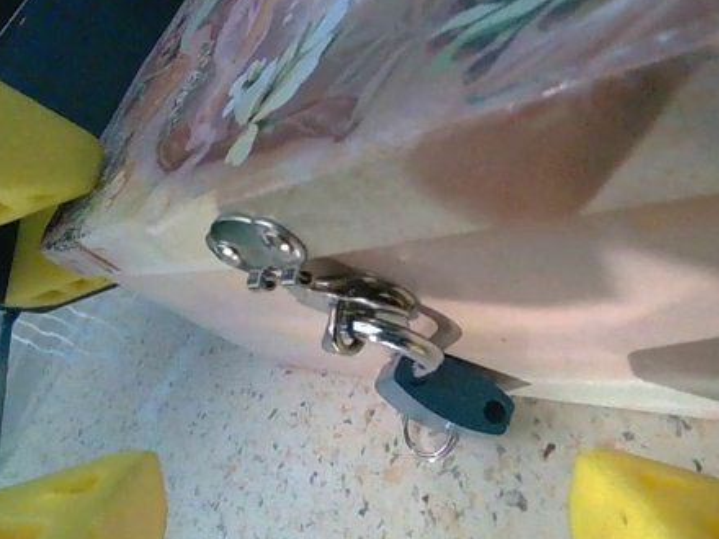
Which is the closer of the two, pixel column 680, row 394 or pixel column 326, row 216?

pixel column 326, row 216

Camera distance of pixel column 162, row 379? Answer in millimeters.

288mm

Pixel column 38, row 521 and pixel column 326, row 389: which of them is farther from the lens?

pixel column 326, row 389

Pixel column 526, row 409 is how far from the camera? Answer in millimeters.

140mm

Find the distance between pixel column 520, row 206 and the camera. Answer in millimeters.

63mm

